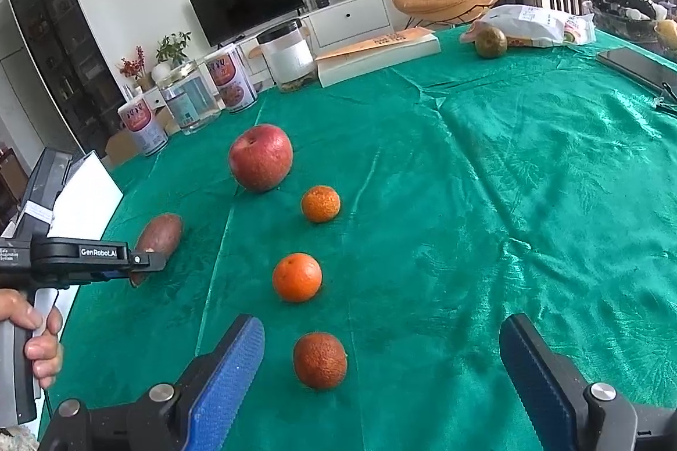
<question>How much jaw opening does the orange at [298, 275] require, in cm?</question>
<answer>3.3 centimeters</answer>
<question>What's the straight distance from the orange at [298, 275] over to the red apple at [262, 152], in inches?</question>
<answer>6.0 inches</answer>
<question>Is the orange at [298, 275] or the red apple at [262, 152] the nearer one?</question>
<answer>The orange</answer>
